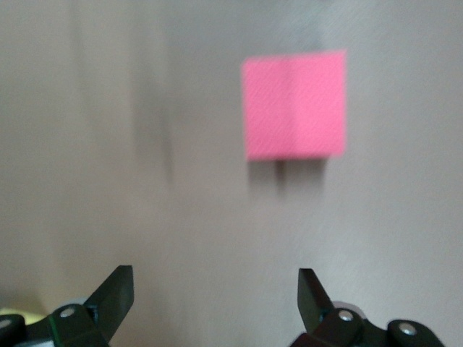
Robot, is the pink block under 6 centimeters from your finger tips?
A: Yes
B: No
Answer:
B
